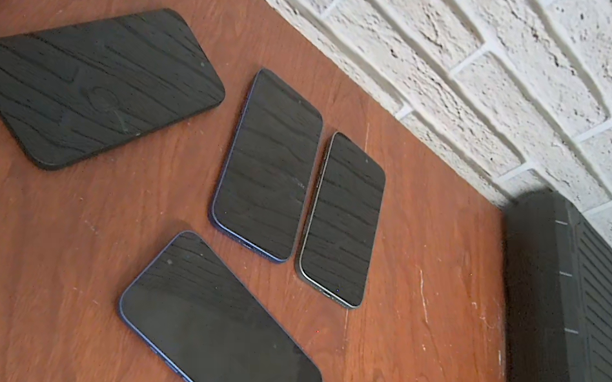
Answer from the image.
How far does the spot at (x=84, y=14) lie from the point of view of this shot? ~312 millimeters
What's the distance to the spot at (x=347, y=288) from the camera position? ~366 millimeters
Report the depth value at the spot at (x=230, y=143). ~350 millimeters
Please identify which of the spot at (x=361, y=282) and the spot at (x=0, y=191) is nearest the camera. the spot at (x=0, y=191)
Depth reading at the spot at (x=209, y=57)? ~372 millimeters
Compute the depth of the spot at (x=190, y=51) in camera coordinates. ~353 millimeters
